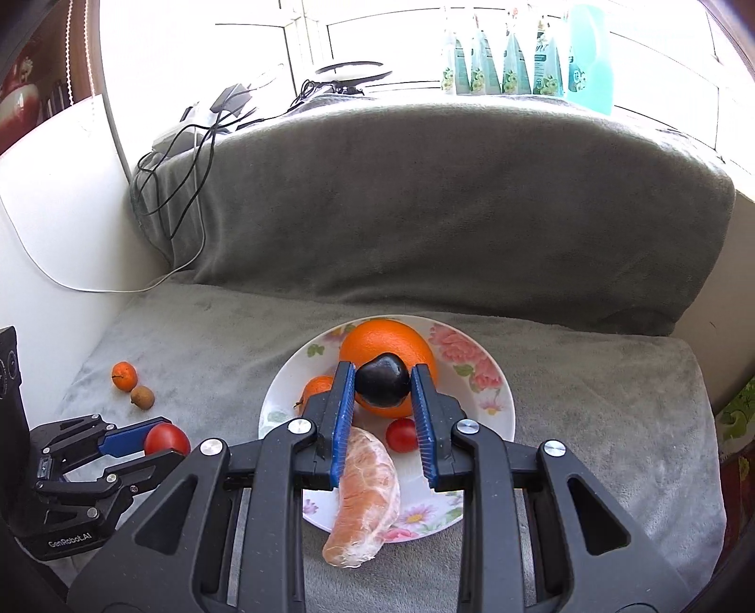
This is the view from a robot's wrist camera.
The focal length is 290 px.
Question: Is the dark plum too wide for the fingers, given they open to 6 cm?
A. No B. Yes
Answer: A

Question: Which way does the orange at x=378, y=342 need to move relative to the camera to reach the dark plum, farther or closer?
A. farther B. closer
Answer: B

